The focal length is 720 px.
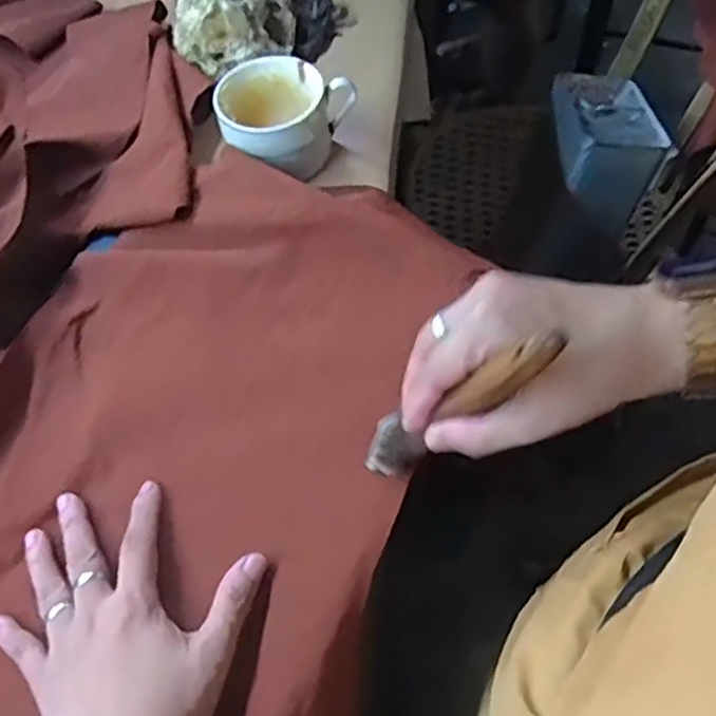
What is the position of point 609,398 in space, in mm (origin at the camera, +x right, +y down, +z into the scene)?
(114, 18, 327)

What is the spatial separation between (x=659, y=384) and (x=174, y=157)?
39.8cm

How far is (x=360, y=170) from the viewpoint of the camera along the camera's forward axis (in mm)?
588

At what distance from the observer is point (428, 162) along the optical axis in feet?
3.591

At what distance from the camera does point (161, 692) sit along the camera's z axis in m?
0.347

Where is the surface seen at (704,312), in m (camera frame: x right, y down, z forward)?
(0.150, -0.020, 0.314)

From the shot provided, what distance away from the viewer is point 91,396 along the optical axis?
1.537 ft

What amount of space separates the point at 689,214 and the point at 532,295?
2.374 feet

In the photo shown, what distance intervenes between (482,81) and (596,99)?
2.844 feet

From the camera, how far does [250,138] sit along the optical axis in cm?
55.2

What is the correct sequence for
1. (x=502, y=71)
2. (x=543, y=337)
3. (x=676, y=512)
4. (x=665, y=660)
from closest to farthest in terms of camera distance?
(x=665, y=660) → (x=543, y=337) → (x=676, y=512) → (x=502, y=71)

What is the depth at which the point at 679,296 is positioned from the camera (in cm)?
31.8

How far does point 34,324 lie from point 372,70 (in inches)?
14.59

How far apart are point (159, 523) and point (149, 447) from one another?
5.3 cm

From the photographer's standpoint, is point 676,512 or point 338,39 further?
point 338,39

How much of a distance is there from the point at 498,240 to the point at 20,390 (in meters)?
0.736

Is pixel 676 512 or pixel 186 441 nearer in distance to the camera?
pixel 676 512

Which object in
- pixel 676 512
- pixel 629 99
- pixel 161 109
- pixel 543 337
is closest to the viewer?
pixel 543 337

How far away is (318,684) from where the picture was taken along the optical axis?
378 millimetres

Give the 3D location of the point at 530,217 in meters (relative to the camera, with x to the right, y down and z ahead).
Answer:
(0.249, -0.204, 1.047)

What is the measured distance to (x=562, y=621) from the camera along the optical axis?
323 millimetres

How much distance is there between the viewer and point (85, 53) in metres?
0.649

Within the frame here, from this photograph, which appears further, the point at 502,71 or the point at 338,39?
the point at 502,71
